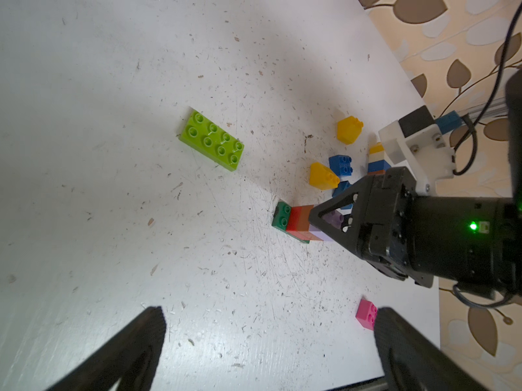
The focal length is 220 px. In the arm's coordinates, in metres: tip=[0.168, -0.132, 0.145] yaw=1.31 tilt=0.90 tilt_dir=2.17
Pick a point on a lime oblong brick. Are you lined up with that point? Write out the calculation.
Lime oblong brick: pixel (202, 135)
Going straight down, the gripper lands at: (174, 275)
Error right in the picture ≈ 0.014 m
Error up in the picture ≈ 0.127 m
Picture right, in the arm's axes = (cos(yaw), sin(yaw)) = (cos(1.31), sin(1.31)) = (0.258, 0.966)
Picture up, in the arm's axes = (-sin(yaw), cos(yaw)) = (-0.966, 0.258)
Move = error right · picture right + error up · picture up = 0.014 · (0.258, 0.966) + 0.127 · (-0.966, 0.258) = (-0.119, 0.046) m
Goal = tip + move = (0.168, -0.132) + (-0.119, 0.046) = (0.049, -0.086) m
Distance to move = √((-0.119)² + 0.046²) = 0.128 m
Lined up (within 0.02 m)? 0.128 ≥ 0.02, so no
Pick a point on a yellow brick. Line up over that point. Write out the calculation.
Yellow brick: pixel (324, 180)
Going straight down, the gripper lands at: (174, 275)
Error right in the picture ≈ 0.188 m
Error up in the picture ≈ 0.107 m
Picture right, in the arm's axes = (cos(yaw), sin(yaw)) = (cos(1.31), sin(1.31)) = (0.258, 0.966)
Picture up, in the arm's axes = (-sin(yaw), cos(yaw)) = (-0.966, 0.258)
Move = error right · picture right + error up · picture up = 0.188 · (0.258, 0.966) + 0.107 · (-0.966, 0.258) = (-0.055, 0.209) m
Goal = tip + move = (0.168, -0.132) + (-0.055, 0.209) = (0.113, 0.077) m
Distance to move = √((-0.055)² + 0.209²) = 0.216 m
Lined up already (within 0.02 m)? 0.216 ≥ 0.02, so no
